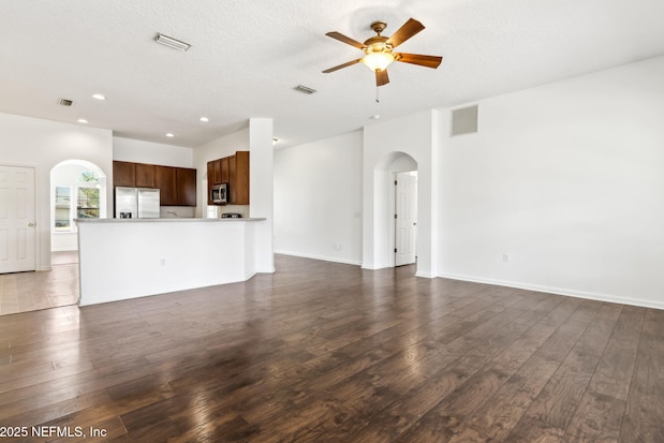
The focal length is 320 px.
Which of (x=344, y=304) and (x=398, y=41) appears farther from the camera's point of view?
(x=344, y=304)

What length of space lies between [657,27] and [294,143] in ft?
22.8

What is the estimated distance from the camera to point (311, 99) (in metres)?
5.34

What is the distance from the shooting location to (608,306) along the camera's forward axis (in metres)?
4.12

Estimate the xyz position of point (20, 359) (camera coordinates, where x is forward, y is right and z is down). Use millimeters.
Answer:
(2544, -2510, 1117)

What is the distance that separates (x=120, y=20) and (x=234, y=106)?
8.41 feet

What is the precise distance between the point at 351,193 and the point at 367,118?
1.91 metres

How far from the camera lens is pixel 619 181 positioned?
13.9 feet

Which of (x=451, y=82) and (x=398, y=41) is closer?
(x=398, y=41)

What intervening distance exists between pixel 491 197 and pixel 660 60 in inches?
101

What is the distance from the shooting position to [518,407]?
196 centimetres

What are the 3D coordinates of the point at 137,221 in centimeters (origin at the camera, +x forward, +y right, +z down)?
(442, -271, 0)

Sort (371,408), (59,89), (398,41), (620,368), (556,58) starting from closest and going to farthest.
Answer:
(371,408), (620,368), (398,41), (556,58), (59,89)

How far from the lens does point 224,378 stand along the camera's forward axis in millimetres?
2290

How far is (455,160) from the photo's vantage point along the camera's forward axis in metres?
5.81

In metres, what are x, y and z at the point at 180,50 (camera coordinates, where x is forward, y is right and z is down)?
(3.73, -1.77, -2.00)

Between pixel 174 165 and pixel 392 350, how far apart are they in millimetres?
8252

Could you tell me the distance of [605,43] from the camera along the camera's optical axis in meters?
3.64

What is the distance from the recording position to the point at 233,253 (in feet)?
18.1

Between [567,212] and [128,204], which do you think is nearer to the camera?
[567,212]

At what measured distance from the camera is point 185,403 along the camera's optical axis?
1.97m

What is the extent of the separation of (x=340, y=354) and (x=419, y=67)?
3621mm

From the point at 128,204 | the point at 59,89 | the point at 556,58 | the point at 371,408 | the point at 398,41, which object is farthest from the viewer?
the point at 128,204
